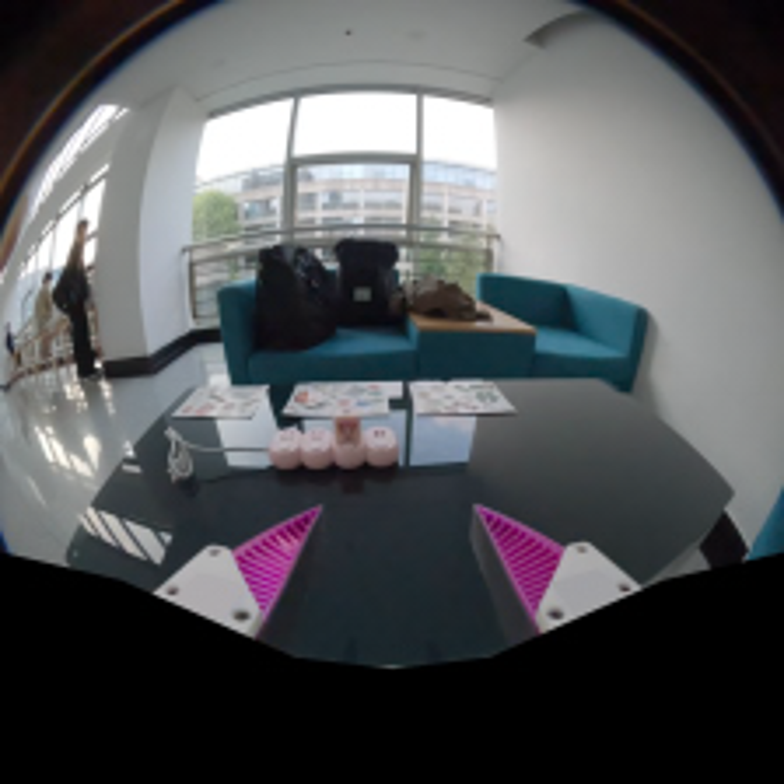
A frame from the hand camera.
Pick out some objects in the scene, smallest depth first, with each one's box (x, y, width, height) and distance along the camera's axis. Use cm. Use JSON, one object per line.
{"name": "white cable", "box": [164, 427, 106, 56], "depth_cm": 40.7}
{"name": "pink cup", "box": [270, 427, 31, 42], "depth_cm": 42.6}
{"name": "pink cup", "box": [332, 416, 36, 53], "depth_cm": 43.4}
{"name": "pink cup", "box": [301, 427, 31, 42], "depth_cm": 43.8}
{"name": "pink cup", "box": [364, 427, 35, 42], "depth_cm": 44.9}
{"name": "sticker sheet", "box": [172, 385, 94, 35], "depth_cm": 62.9}
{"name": "sticker sheet", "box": [284, 382, 104, 34], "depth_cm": 65.8}
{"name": "sticker sheet", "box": [410, 382, 104, 34], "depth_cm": 66.3}
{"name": "black backpack", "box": [256, 245, 80, 105], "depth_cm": 99.2}
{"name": "teal sofa", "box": [217, 280, 319, 105], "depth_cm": 104.1}
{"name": "brown bag", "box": [402, 276, 88, 46], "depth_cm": 109.0}
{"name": "black backpack", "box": [332, 238, 70, 88], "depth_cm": 136.0}
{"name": "teal sofa", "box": [476, 273, 172, 119], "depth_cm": 154.4}

